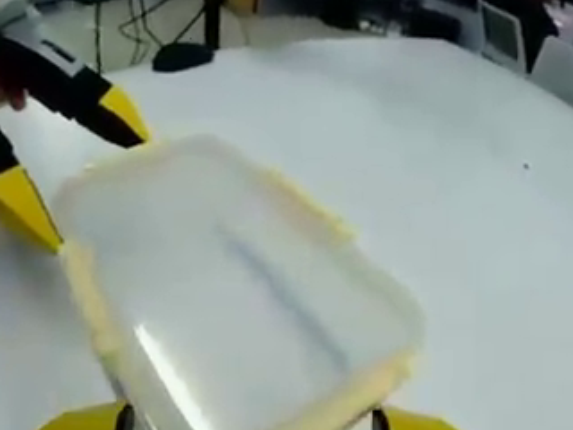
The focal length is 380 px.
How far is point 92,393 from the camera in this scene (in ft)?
0.523

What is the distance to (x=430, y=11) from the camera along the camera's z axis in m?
3.902

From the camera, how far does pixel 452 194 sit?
1.080 feet

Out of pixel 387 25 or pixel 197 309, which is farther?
pixel 387 25

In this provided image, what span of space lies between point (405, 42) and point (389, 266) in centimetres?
79.9

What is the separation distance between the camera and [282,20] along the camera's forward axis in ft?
14.183

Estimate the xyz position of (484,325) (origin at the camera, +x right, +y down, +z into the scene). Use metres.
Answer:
(0.132, 0.069, 0.218)

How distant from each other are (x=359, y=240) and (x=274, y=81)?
1.033 ft

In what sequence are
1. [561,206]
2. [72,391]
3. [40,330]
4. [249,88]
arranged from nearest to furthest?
[72,391] → [40,330] → [561,206] → [249,88]

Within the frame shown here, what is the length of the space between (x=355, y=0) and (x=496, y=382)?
5.148 m

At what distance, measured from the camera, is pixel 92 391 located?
0.525ft

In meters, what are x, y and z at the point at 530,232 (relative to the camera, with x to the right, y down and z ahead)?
(0.230, 0.011, 0.302)

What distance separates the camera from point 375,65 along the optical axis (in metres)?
0.626

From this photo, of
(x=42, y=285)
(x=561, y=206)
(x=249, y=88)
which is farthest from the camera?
(x=249, y=88)

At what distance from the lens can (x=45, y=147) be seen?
337mm

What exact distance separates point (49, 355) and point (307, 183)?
0.761 feet

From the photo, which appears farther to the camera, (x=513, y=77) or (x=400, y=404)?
(x=513, y=77)

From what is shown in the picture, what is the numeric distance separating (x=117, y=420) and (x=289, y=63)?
0.581 metres

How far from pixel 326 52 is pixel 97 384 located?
0.651 metres

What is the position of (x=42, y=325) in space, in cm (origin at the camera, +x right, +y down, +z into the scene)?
(-14.4, 6.4, 18.4)

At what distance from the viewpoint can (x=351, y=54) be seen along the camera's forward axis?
666 mm

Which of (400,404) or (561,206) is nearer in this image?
(400,404)

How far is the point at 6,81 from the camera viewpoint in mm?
181
